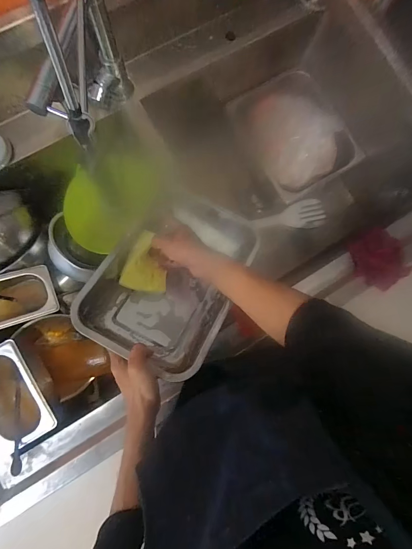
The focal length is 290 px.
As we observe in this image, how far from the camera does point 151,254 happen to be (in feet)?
1.769

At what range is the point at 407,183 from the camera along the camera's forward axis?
0.783m

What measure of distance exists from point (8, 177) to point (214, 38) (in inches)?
21.14

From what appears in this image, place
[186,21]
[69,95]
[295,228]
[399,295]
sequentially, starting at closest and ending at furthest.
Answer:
[69,95] < [186,21] < [295,228] < [399,295]

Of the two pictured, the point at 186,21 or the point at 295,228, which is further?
the point at 295,228

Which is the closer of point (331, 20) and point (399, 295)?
point (331, 20)

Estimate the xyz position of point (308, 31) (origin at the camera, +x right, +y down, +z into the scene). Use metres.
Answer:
(0.269, -0.636, 0.765)

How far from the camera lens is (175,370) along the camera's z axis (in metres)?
0.457

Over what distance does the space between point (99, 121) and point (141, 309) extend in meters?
0.430

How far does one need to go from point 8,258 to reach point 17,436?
0.356 meters

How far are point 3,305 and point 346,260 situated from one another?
2.498 feet

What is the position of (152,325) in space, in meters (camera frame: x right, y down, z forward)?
(-0.093, 0.089, 0.510)

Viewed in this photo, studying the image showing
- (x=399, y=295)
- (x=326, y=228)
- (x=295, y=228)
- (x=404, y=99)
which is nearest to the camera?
(x=404, y=99)

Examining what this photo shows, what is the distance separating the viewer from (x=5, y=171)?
1.969ft

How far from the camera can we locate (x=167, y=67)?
64.8 centimetres

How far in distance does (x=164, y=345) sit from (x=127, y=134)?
0.488 m

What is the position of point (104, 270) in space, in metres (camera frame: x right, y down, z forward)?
(-0.164, -0.006, 0.473)

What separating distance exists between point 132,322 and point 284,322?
0.264 metres

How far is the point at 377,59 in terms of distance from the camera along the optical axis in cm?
71.4

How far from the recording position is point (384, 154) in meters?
0.816

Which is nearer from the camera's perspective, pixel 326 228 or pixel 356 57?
pixel 356 57

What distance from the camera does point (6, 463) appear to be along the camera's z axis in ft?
1.743

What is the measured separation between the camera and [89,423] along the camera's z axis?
1.781 feet
